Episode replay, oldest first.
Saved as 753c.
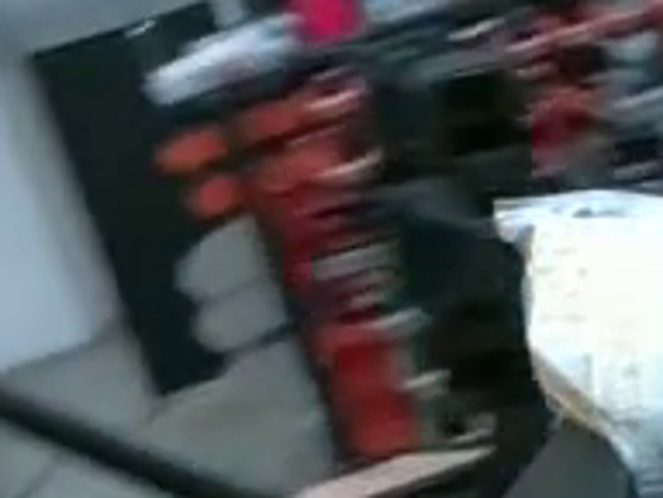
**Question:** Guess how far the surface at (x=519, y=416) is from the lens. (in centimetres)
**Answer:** 67 centimeters

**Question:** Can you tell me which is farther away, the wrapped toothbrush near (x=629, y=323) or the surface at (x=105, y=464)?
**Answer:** the surface at (x=105, y=464)

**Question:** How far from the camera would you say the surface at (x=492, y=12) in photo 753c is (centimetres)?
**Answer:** 225 centimeters

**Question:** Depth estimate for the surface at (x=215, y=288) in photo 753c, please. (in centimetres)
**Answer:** 281 centimeters

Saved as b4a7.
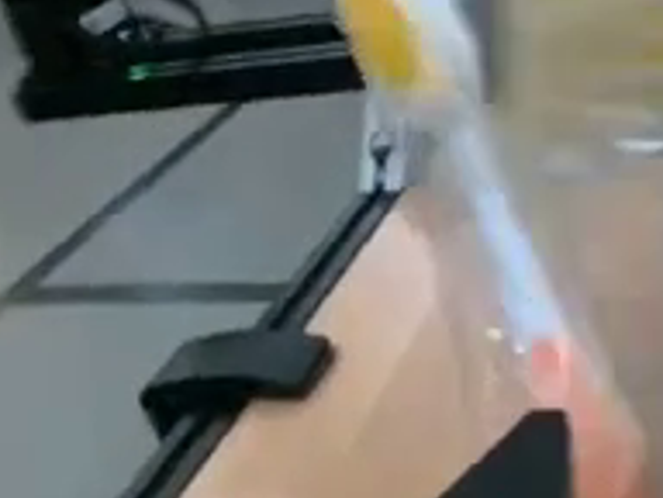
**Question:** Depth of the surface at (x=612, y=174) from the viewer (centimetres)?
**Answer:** 9 centimeters

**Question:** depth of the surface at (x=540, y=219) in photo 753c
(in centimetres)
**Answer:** 12 centimeters

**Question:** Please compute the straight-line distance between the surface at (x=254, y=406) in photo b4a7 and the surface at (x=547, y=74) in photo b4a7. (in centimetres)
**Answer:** 28 centimeters

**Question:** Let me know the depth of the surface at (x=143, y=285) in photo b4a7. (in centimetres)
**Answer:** 229 centimeters

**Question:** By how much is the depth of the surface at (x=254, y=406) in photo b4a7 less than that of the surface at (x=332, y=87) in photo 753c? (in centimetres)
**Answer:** 201 centimeters

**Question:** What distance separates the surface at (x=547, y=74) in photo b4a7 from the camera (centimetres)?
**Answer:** 8 centimeters

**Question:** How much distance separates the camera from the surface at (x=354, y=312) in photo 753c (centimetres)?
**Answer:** 266 centimeters

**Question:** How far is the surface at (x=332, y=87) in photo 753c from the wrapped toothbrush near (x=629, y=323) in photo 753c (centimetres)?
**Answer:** 228 centimeters

